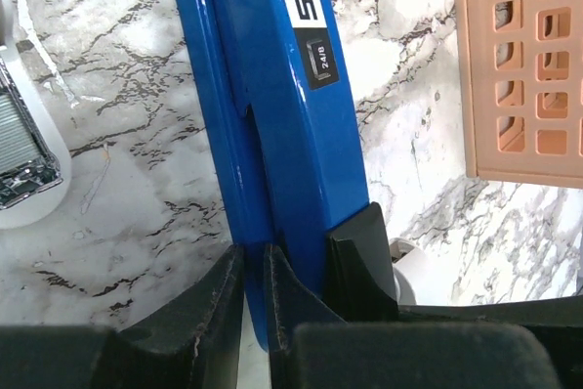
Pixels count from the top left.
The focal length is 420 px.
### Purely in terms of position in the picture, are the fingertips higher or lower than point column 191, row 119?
lower

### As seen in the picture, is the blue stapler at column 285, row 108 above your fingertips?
yes

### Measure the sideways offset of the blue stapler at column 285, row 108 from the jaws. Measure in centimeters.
1.0 centimeters right

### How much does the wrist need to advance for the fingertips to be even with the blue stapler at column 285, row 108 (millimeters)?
6 millimeters

